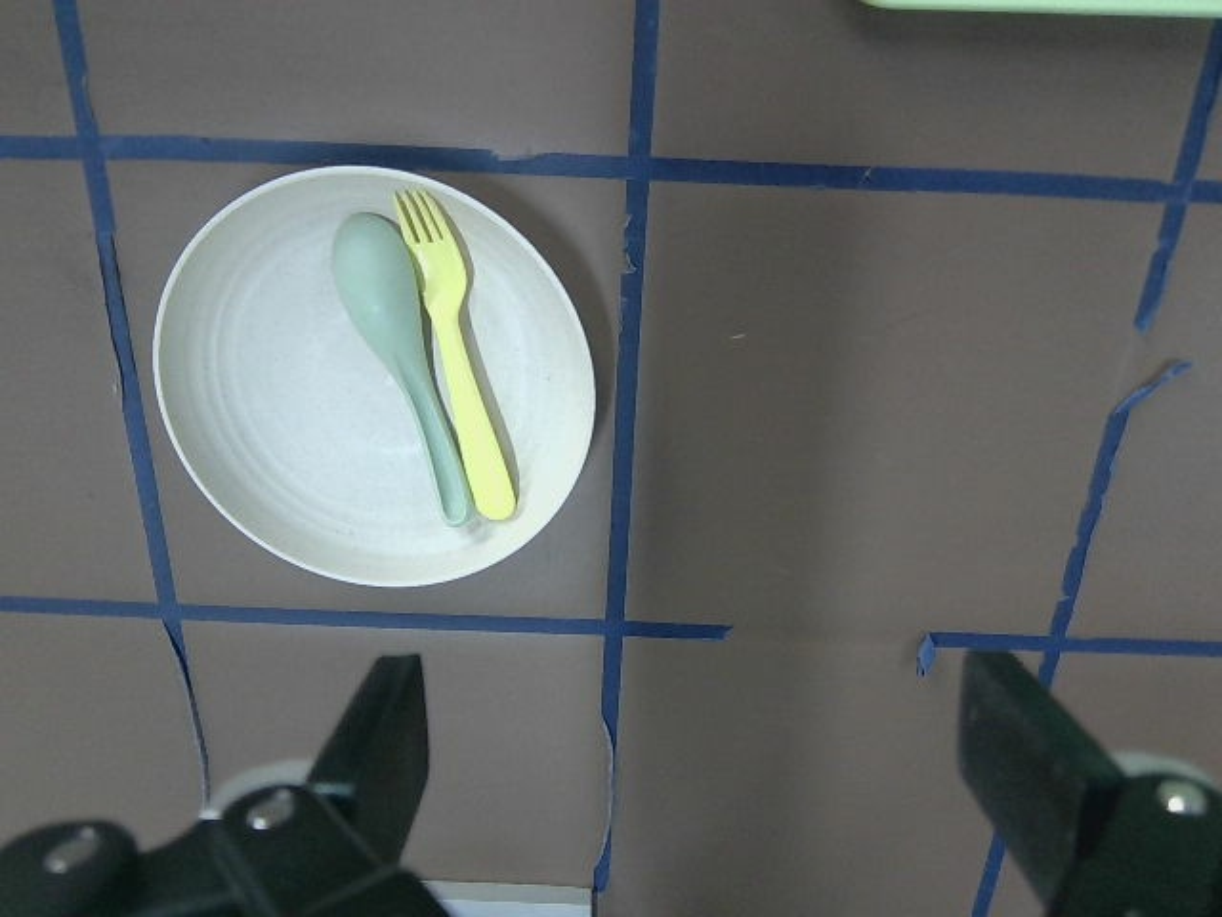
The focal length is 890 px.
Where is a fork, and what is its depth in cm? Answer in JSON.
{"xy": [461, 373], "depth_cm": 41.4}
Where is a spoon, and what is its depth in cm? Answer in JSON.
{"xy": [403, 335], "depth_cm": 40.1}
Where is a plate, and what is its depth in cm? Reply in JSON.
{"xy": [270, 402], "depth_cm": 42.9}
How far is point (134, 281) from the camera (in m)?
0.413
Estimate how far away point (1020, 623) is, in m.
0.481
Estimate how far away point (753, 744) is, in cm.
51.2
